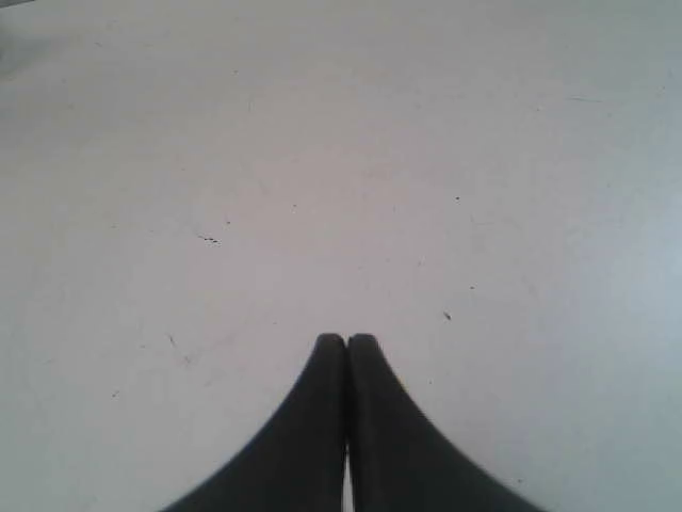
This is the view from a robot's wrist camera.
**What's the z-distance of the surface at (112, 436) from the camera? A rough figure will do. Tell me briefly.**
Relative to the camera, the surface at (112, 436) sits at a depth of 8 in.

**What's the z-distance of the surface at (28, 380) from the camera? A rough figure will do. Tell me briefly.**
Relative to the camera, the surface at (28, 380) sits at a depth of 9 in.

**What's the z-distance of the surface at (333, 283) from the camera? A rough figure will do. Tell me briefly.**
Relative to the camera, the surface at (333, 283) sits at a depth of 10 in.

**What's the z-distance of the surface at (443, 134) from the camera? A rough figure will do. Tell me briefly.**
Relative to the camera, the surface at (443, 134) sits at a depth of 13 in.

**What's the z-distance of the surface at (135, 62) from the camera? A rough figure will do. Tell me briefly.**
Relative to the camera, the surface at (135, 62) sits at a depth of 17 in.

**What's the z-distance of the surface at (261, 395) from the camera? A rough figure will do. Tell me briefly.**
Relative to the camera, the surface at (261, 395) sits at a depth of 9 in.

